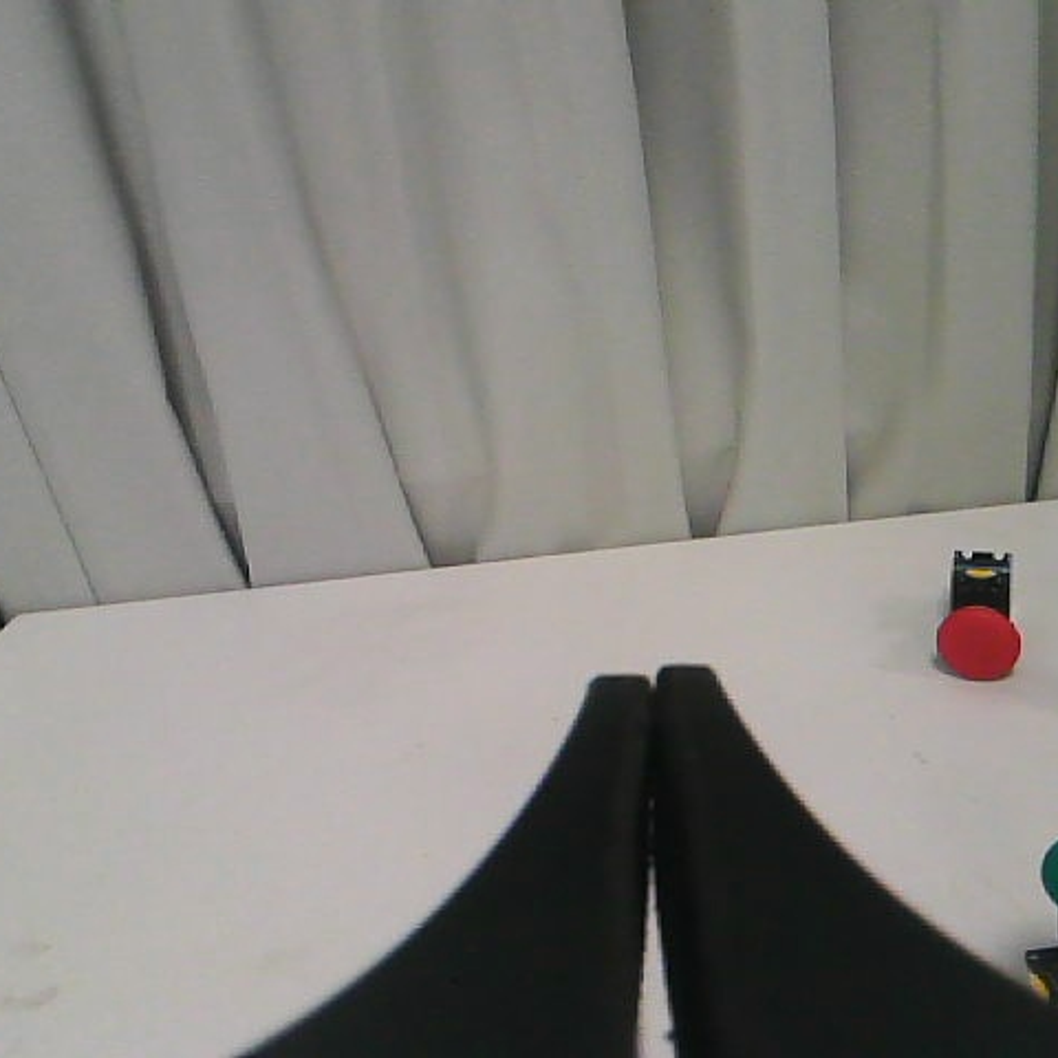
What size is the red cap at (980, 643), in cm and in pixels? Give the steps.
Actual span ≈ 3.7 cm
Edge pixels: (937, 643), (1019, 643)
Span in pixels = 1019 - 937 = 82 px
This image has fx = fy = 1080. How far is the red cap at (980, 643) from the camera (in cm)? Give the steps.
Distance from the camera = focal length * actual span / span in pixels = 1080 * 3.7 / 82 = 48.7 cm
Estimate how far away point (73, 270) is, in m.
0.572
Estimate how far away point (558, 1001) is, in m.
0.062
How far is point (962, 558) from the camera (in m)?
0.561
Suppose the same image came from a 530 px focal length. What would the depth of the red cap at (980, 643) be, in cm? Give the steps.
Distance from the camera = focal length * actual span / span in pixels = 530 * 3.7 / 82 = 23.9 cm
